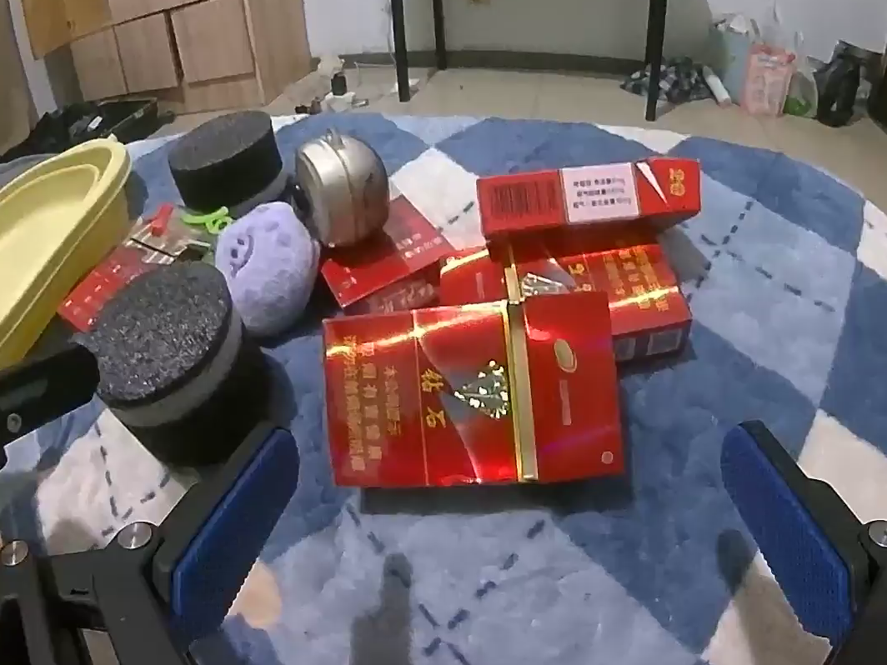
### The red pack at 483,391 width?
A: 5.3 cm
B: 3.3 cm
A: 5.3 cm

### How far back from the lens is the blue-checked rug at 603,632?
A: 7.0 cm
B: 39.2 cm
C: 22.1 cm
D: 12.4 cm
D: 12.4 cm

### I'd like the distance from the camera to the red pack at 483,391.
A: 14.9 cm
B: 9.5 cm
A: 14.9 cm

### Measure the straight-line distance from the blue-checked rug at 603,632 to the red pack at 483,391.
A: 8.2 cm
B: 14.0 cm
A: 8.2 cm

